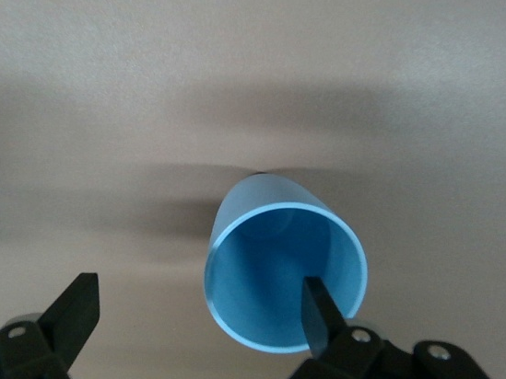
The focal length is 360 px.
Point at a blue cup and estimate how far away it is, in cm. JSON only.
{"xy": [276, 236], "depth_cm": 27.3}
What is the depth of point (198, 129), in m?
0.26
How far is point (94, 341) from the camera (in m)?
0.30
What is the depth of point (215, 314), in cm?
17.0
